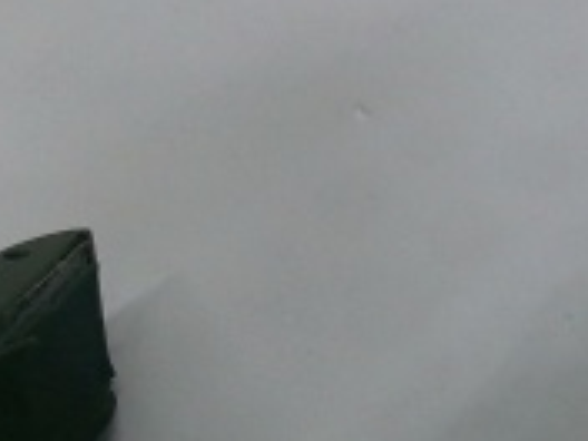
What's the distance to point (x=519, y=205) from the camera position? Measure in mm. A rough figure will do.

113 mm

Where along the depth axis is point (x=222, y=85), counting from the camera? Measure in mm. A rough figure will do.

127 mm

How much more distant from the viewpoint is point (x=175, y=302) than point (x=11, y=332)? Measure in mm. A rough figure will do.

36 mm

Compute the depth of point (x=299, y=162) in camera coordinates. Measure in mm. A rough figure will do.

119 mm

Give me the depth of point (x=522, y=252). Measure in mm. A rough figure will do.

109 mm

